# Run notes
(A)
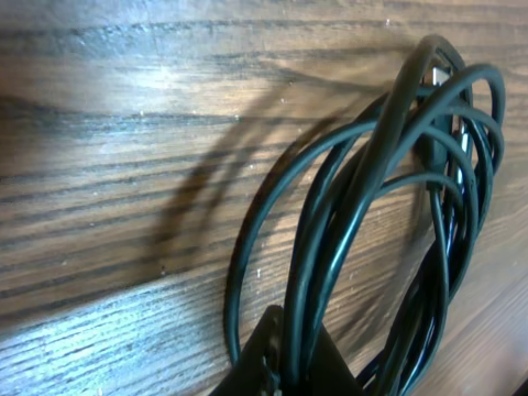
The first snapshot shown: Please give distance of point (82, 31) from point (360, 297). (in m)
0.136 m

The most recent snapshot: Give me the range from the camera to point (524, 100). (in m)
0.184 m

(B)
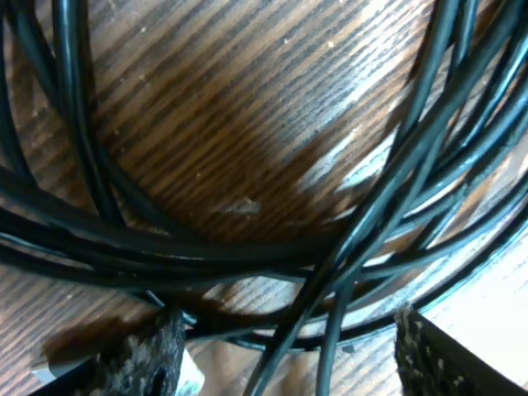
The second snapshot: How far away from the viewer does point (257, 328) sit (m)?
0.112 m

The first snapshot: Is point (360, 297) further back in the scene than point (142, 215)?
yes

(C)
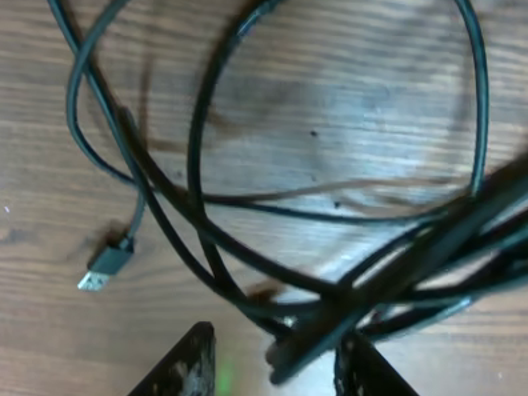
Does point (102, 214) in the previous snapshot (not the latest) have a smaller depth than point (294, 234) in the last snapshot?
yes

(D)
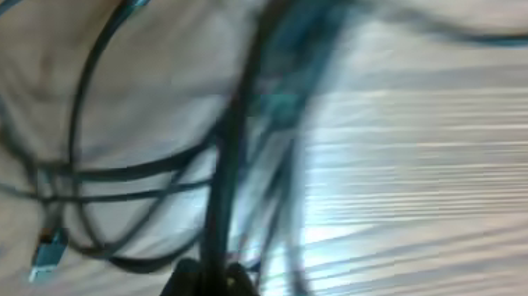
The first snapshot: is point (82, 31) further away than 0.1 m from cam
no

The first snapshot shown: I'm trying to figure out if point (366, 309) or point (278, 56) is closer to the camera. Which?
point (278, 56)

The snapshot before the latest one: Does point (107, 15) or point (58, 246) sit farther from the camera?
point (58, 246)

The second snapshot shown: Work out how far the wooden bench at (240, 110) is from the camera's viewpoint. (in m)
0.084 m

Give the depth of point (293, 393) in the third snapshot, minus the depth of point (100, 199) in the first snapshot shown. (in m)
0.207 m

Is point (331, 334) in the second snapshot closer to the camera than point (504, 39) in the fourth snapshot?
yes

